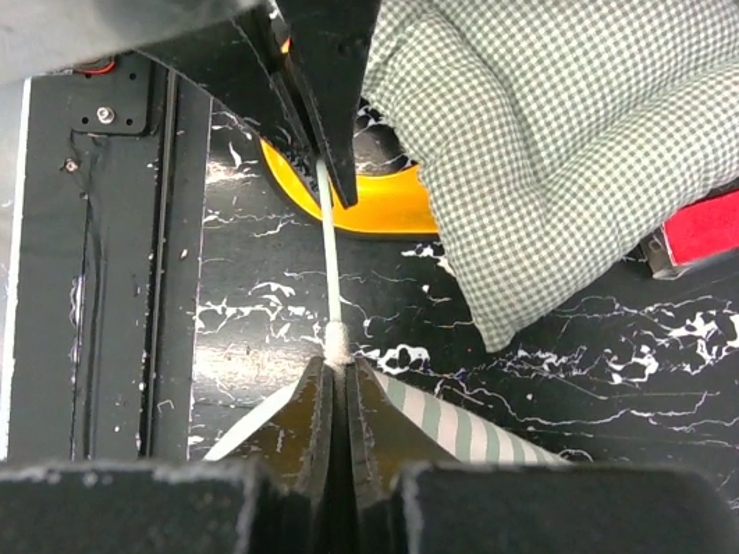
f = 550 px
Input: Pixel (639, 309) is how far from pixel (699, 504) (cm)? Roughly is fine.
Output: 48 centimeters
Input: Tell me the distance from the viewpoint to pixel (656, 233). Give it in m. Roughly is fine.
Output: Around 0.44 meters.
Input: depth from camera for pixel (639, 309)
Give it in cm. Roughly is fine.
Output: 46 centimeters.
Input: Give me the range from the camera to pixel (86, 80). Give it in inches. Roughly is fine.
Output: Maybe 19 inches.
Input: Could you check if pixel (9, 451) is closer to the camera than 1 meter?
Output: Yep
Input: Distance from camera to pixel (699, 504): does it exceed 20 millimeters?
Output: Yep
